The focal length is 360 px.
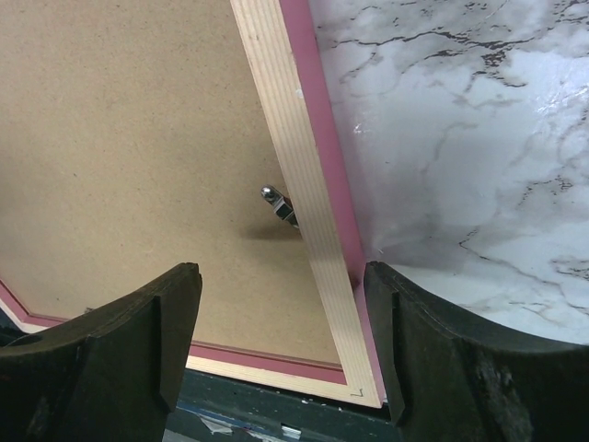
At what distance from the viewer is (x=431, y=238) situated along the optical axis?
0.469 ft

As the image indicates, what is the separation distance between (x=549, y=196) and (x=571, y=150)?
16 mm

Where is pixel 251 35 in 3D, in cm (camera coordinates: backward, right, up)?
(-10.9, -1.4, 5.7)

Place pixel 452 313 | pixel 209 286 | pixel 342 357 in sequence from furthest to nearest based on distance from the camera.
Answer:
pixel 209 286 > pixel 342 357 > pixel 452 313

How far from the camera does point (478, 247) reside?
0.137m

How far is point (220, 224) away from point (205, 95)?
60 millimetres

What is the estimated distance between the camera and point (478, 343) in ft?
0.212

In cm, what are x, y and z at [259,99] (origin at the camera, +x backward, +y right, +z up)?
(-13.2, -1.4, 4.5)

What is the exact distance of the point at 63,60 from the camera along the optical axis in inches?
6.22

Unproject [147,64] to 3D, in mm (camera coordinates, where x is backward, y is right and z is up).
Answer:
(-143, -60, 63)

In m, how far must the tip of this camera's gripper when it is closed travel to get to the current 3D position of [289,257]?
0.019

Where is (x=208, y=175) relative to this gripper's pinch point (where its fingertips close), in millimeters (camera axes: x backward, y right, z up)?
(-11, -33, 41)

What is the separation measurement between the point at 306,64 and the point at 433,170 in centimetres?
5.7

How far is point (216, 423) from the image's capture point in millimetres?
325

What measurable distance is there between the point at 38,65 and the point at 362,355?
0.200 m

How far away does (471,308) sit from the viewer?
154 mm

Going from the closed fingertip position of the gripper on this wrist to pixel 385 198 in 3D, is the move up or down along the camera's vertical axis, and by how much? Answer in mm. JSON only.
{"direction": "up", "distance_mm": 29}

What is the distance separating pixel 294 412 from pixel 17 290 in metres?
0.259

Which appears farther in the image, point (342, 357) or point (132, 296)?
point (342, 357)

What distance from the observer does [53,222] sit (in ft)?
0.755

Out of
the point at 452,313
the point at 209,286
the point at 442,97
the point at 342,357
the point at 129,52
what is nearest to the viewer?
the point at 452,313

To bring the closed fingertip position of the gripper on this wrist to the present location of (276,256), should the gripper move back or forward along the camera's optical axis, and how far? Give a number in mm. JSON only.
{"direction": "forward", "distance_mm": 22}

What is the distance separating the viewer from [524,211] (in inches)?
4.85

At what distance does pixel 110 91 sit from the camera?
0.157 meters

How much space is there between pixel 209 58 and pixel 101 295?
0.199m

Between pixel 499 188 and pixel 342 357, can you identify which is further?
pixel 342 357

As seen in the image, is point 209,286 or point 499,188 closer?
point 499,188
